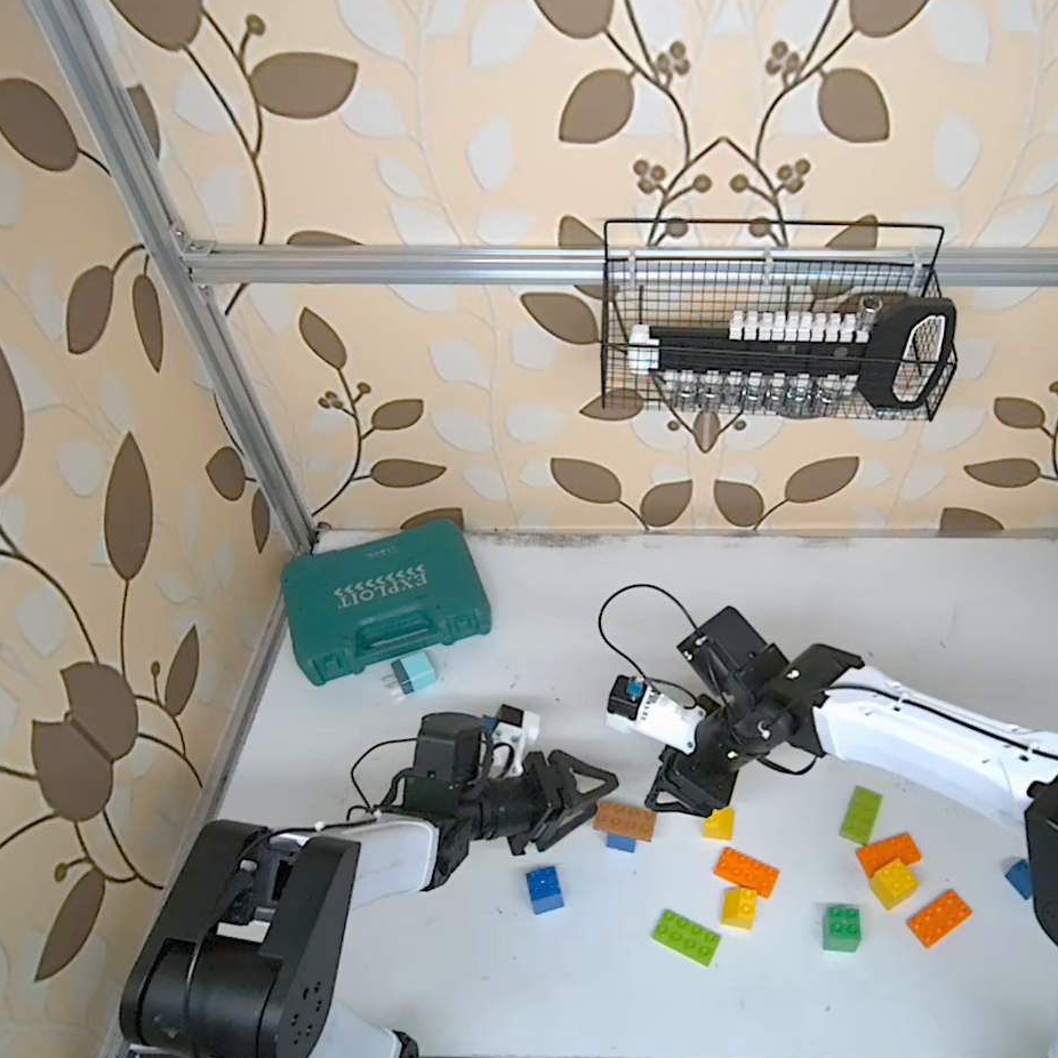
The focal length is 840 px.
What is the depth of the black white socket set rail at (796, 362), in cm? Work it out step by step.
Real span ≈ 11.0 cm
Edges: (793, 310), (800, 414)
Span in pixels = √((800 - 793)² + (414 - 310)²) = 104 px
Distance from the camera = focal length · real span / span in pixels = 840 · 11.0 / 104 = 88.8 cm
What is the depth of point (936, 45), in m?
0.787
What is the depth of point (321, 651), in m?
1.033
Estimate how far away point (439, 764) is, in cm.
74.5
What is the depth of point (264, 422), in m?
1.107
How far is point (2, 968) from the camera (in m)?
0.712
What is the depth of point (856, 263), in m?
0.917
